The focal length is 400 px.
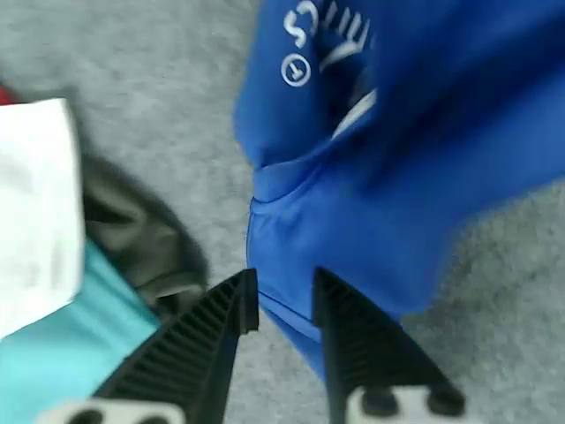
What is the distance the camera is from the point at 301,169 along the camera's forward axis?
0.672 ft

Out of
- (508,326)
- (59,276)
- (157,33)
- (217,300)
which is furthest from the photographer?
(508,326)

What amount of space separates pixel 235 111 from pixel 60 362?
0.148 m

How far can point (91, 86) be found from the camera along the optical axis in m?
0.217

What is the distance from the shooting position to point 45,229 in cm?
19.0

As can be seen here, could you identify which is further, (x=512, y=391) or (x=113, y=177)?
(x=512, y=391)

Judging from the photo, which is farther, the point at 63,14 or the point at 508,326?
the point at 508,326

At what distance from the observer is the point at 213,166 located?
22.2 centimetres

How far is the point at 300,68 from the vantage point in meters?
0.186

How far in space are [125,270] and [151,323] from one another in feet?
0.099

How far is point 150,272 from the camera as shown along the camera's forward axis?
20.5 cm

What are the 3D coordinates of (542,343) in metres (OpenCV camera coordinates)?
(0.154, 0.076, 0.234)

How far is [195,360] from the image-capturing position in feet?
0.299

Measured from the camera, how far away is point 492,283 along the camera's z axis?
0.228 meters

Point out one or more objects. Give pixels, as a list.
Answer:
- blue shirt (397, 177)

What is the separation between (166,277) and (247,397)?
0.101 metres

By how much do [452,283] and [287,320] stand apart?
3.81 inches

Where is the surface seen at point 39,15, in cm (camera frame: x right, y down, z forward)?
(-12.8, -10.5, 21.1)
